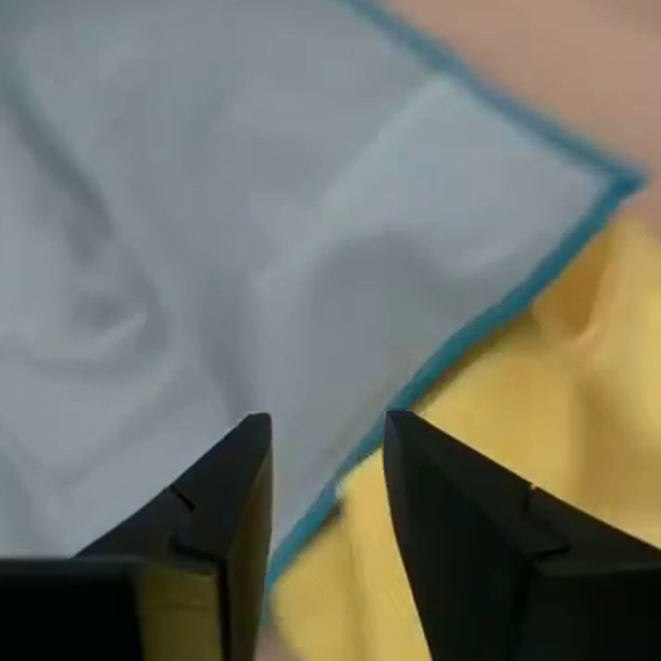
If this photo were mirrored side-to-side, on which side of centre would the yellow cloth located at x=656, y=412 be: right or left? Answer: Left.
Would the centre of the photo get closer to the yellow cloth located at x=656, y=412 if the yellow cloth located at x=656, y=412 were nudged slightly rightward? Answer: No.
